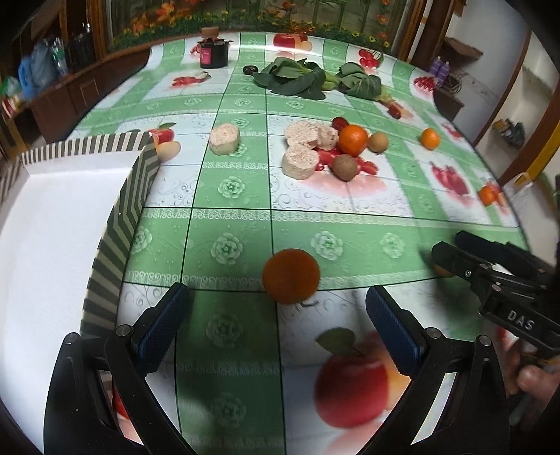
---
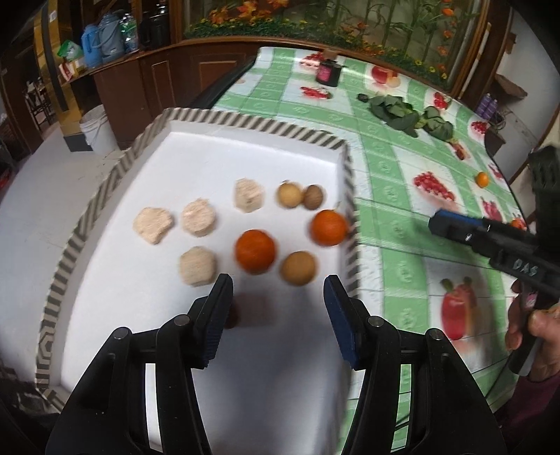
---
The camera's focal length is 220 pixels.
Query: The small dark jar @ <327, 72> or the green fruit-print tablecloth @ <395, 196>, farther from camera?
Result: The small dark jar.
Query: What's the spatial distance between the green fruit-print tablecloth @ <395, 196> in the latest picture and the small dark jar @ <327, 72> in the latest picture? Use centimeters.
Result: About 34.5 centimeters.
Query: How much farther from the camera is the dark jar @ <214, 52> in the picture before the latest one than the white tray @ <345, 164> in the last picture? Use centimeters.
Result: 7.3 centimeters.
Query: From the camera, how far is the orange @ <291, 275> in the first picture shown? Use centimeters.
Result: About 10.7 centimeters.
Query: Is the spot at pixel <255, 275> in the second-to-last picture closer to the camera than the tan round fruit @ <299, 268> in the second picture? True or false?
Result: True.
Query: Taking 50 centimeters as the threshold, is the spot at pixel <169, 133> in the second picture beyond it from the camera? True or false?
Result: False.
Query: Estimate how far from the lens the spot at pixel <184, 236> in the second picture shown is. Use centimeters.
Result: About 17.3 centimeters.
